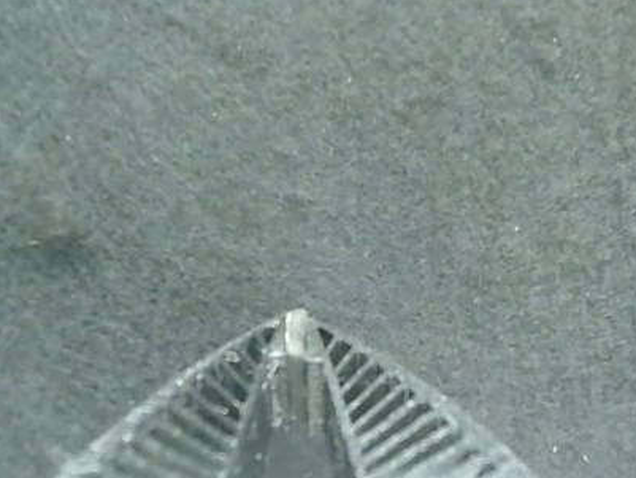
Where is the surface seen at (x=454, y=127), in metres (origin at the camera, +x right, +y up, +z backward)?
(0.030, 0.024, -0.156)

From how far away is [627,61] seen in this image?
15.6cm

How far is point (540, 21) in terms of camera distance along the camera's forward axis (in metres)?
0.157

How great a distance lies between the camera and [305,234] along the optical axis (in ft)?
0.512

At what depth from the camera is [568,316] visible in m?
0.154

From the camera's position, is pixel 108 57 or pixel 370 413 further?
pixel 108 57

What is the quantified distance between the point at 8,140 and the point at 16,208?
1.5cm

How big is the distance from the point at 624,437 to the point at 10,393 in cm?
12.9

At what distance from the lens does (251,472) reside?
4.33 inches

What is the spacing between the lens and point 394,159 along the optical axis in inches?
6.15

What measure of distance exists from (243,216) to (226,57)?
0.115 ft

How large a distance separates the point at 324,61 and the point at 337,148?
0.064 ft

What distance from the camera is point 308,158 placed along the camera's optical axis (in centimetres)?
15.7

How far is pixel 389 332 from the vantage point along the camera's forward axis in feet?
0.509

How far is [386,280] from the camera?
0.510ft

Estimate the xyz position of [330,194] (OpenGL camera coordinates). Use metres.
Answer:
(0.003, 0.010, -0.156)

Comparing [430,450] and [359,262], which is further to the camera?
[359,262]

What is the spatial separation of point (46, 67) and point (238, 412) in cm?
9.1

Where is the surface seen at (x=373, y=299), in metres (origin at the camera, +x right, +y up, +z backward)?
(0.012, -0.013, -0.155)
